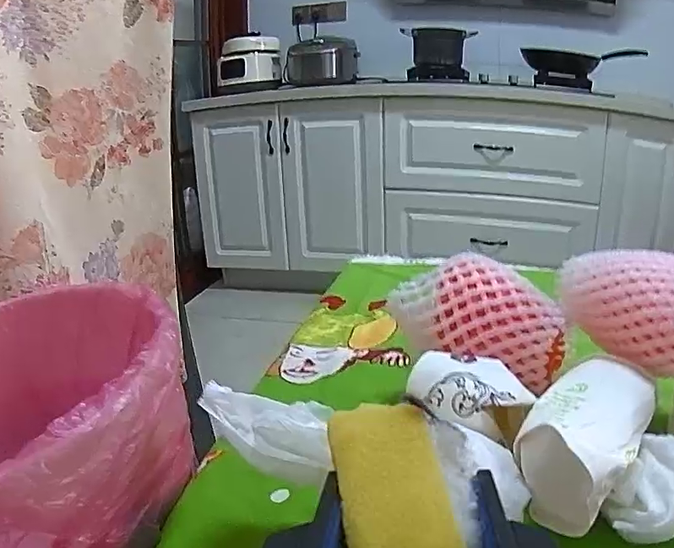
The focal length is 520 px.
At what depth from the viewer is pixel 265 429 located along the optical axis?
0.203 metres

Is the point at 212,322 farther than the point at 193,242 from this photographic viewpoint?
No

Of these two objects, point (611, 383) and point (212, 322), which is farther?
point (212, 322)

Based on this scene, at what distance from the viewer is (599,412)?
20.2cm

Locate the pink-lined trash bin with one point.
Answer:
(17, 447)

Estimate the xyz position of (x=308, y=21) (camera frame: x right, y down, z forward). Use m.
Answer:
(-0.161, -1.165, 2.203)

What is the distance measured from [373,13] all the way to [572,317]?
2169 millimetres

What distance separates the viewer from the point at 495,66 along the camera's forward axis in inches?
78.56

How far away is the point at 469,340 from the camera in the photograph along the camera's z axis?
0.942ft

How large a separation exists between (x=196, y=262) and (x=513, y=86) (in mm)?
1448

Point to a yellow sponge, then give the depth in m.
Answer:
(405, 540), 0.090 m

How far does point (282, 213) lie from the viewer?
6.426 ft

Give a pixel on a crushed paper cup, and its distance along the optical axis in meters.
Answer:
(583, 447), 0.179 meters

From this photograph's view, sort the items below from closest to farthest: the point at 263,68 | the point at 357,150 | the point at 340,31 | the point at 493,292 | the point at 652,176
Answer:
the point at 493,292 → the point at 652,176 → the point at 357,150 → the point at 263,68 → the point at 340,31

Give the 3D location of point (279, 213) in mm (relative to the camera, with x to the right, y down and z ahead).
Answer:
(-220, -231, 1964)

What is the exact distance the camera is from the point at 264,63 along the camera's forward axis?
197.0 cm

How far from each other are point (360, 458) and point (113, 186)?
1.930ft

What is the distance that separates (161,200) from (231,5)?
1949mm

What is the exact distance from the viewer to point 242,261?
2.102 metres

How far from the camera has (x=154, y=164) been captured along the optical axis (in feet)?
2.192
